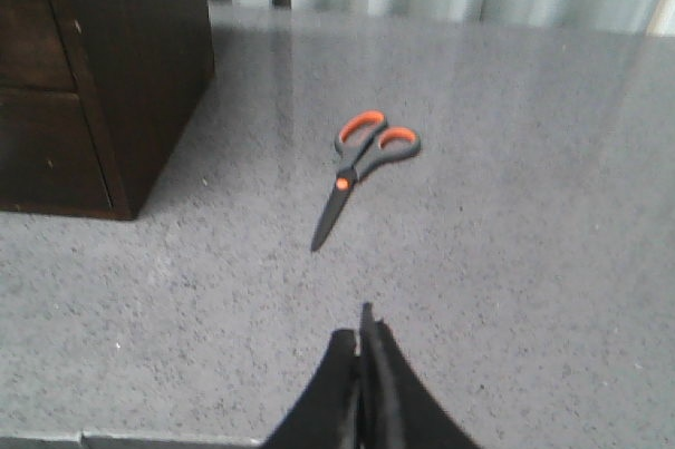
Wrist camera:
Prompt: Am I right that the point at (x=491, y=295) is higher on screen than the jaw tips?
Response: Yes.

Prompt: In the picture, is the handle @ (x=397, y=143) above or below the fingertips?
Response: In the picture, the handle @ (x=397, y=143) is above the fingertips.

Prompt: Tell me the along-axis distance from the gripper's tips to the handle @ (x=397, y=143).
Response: Close to 424 millimeters.

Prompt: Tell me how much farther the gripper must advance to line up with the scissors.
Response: The scissors are 412 millimeters ahead.

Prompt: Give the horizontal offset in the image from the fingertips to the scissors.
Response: Approximately 8 millimeters to the right.

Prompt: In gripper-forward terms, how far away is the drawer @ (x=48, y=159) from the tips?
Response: 276 millimeters or so.

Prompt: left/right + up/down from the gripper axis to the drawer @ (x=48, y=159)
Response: The in-plane displacement from the gripper axis to the drawer @ (x=48, y=159) amounts to 217 millimeters to the left and 26 millimeters down.

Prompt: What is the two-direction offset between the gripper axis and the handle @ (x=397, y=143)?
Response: In the gripper's own frame, pointing the fingers straight at the handle @ (x=397, y=143) calls for a shift of 36 millimeters to the right and 46 millimeters down.

